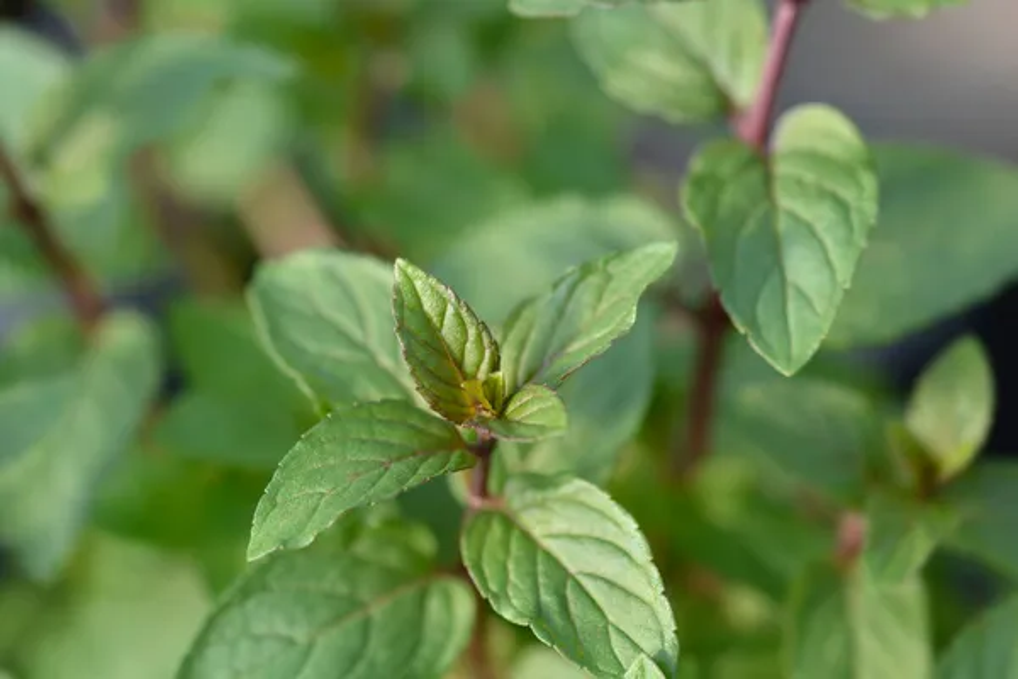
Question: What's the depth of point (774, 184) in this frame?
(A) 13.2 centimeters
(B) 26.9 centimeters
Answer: (B) 26.9 centimeters

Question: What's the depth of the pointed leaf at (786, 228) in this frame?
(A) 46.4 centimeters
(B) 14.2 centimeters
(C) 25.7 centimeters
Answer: (C) 25.7 centimeters

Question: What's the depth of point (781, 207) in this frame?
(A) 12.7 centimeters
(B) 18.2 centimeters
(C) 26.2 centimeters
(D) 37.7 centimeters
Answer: (C) 26.2 centimeters

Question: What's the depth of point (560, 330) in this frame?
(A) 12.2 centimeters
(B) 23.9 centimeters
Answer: (B) 23.9 centimeters

